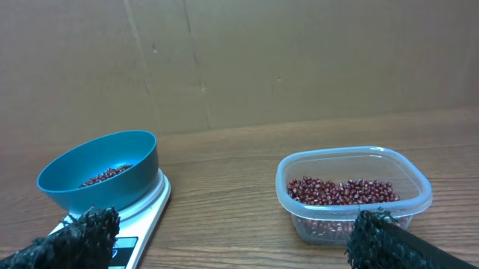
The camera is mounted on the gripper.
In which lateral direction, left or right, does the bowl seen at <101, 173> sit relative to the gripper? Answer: Left.
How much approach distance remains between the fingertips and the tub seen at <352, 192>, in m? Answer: About 0.190 m.
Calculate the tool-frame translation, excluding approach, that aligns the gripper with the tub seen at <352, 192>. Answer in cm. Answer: Right by 15.2 cm, then down by 13.4 cm.
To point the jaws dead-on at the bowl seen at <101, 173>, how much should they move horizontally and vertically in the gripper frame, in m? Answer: Left by 0.246 m, then down by 0.174 m.
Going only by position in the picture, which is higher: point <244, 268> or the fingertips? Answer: The fingertips.
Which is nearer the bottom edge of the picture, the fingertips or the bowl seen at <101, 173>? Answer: The fingertips.
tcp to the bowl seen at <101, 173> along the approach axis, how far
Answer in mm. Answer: About 290 mm.
